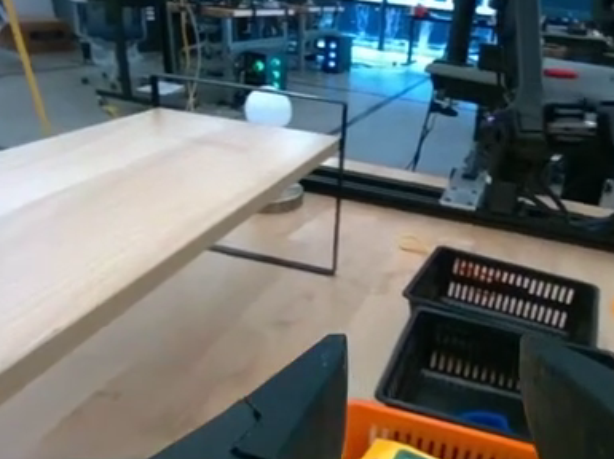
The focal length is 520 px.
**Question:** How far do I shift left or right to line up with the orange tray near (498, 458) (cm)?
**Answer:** That's 5.4 centimeters right.

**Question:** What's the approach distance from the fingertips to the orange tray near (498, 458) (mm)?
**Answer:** Approximately 137 millimeters.

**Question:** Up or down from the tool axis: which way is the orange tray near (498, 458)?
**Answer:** It's down.

